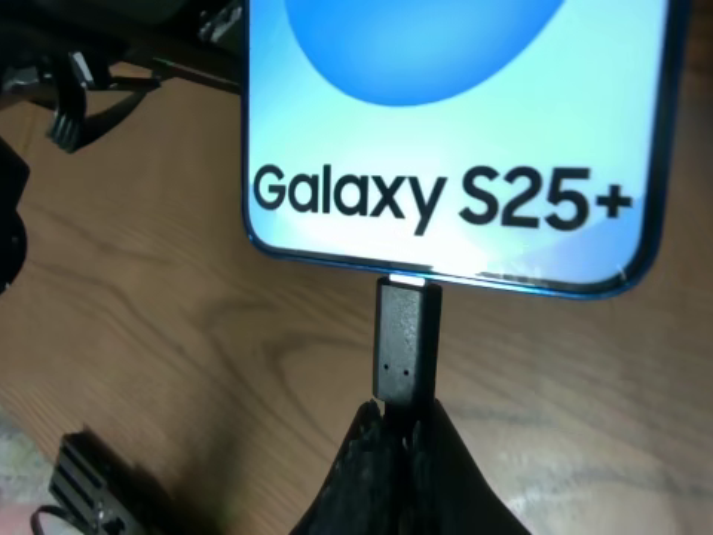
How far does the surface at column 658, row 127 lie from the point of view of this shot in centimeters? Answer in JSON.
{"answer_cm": 6.0}
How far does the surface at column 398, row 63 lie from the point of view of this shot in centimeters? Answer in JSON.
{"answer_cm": 7.6}
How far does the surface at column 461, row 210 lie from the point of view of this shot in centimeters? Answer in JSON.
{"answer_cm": 7.4}
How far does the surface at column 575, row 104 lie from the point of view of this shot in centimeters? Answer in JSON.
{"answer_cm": 6.4}
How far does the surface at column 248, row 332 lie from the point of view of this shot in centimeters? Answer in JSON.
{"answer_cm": 39.2}
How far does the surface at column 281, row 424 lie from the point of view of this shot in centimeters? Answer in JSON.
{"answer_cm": 35.8}
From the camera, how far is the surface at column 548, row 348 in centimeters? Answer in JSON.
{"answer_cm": 25.3}
